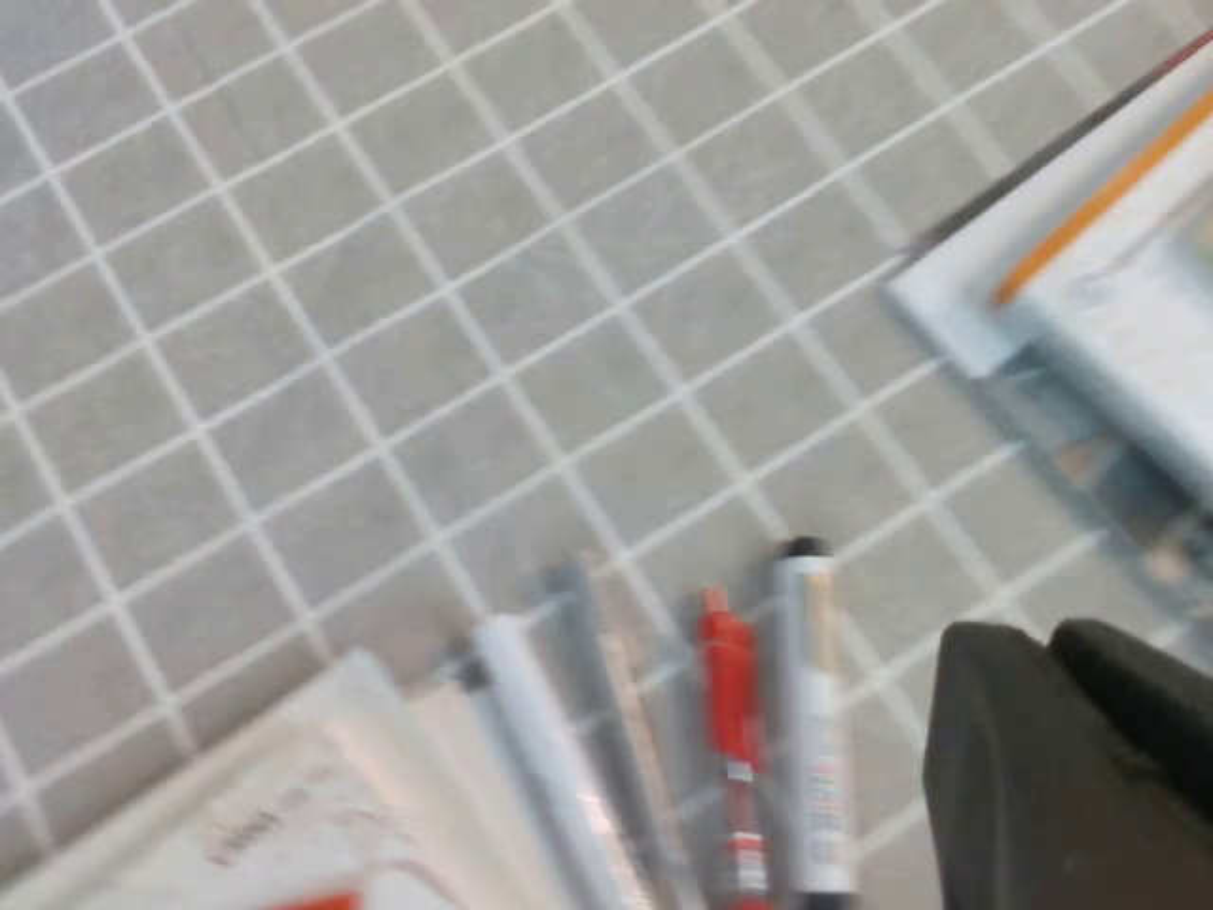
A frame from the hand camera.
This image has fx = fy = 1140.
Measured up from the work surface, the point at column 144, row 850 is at 3.6 centimeters.
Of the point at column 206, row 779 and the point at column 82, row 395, the point at column 206, row 779 is higher.
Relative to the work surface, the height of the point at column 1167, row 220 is 2.2 centimeters.
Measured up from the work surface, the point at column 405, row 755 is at 2.5 centimeters.
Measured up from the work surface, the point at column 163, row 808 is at 2.2 centimeters.
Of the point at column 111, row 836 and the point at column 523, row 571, the point at column 523, row 571 is lower.
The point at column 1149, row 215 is 2.1 centimeters above the work surface.
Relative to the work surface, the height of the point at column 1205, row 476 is 1.8 centimeters.
